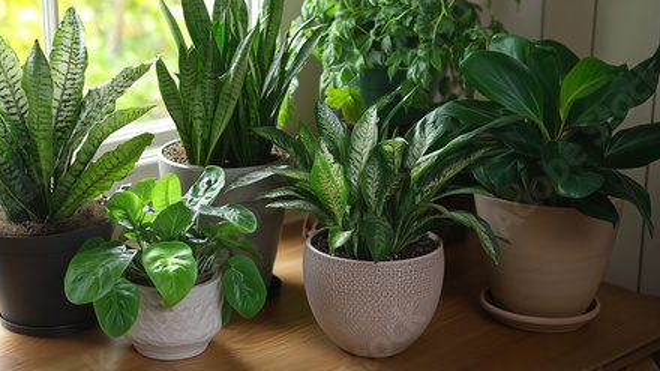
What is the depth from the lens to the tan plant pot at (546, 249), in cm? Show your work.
Edges: (490, 226), (618, 227)
Real size across the view ~ 19.9 cm
Size in the image = sqrt((618 - 490)**2 + (227 - 226)**2) = 128 px
Focal length ~ 780 px
Distance = focal length * real size / size in the image = 780 * 19.9 / 128 = 121.3 cm
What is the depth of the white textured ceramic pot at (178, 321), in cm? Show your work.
Edges: (131, 327), (222, 327)
Real size across the view ~ 12.9 cm
Size in the image = 222 - 131 = 91 px
Distance = focal length * real size / size in the image = 780 * 12.9 / 91 = 110.6 cm
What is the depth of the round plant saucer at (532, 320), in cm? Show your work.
Edges: (479, 301), (600, 310)
Real size across the view ~ 19.4 cm
Size in the image = sqrt((600 - 479)**2 + (310 - 301)**2) = 121 px
Distance = focal length * real size / size in the image = 780 * 19.4 / 121 = 125.1 cm
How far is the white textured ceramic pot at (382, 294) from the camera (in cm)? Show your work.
Edges: (303, 286), (442, 286)
Real size across the view ~ 19.8 cm
Size in the image = 442 - 303 = 139 px
Distance = focal length * real size / size in the image = 780 * 19.8 / 139 = 111.1 cm
